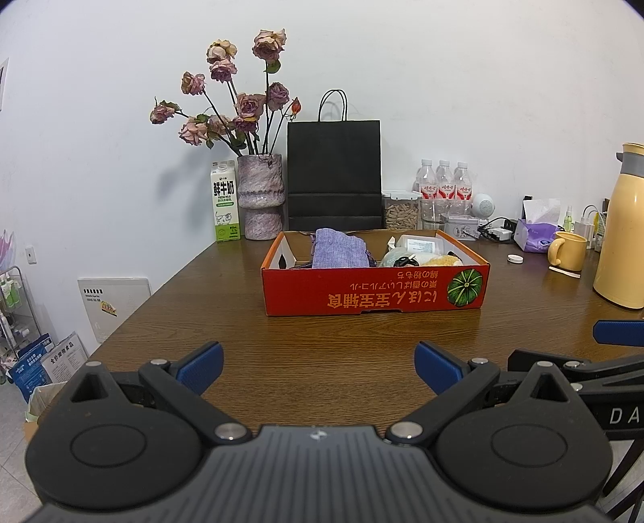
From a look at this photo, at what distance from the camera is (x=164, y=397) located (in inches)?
2.71

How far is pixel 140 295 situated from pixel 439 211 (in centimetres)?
111.2

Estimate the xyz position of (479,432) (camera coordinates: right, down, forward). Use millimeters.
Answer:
(36, 37, 53)

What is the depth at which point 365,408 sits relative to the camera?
25.4 cm

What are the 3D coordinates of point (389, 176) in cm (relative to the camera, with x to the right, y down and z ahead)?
(21.6, -28.8, 88.1)

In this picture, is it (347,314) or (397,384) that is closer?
(397,384)

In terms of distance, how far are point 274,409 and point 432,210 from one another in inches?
28.41

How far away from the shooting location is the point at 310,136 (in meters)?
0.754

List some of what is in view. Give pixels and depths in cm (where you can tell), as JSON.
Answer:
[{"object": "yellow thermos jug", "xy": [622, 229]}, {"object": "purple cloth pouch", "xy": [340, 254], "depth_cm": 47.5}, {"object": "milk carton", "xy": [226, 201], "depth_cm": 82.3}, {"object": "black paper bag", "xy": [334, 173], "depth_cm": 78.0}, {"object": "black cable", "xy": [407, 262]}, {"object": "wooden table", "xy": [322, 338], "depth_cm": 36.9}]

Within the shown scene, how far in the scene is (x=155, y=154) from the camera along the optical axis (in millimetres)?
867

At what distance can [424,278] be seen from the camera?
39.5 centimetres

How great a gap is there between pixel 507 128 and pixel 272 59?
0.790 m

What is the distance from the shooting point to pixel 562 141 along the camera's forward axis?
2.578ft

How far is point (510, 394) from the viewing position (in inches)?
3.14

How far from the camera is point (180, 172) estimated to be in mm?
888

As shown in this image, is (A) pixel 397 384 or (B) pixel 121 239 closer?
(A) pixel 397 384

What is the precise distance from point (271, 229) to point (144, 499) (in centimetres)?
83.2
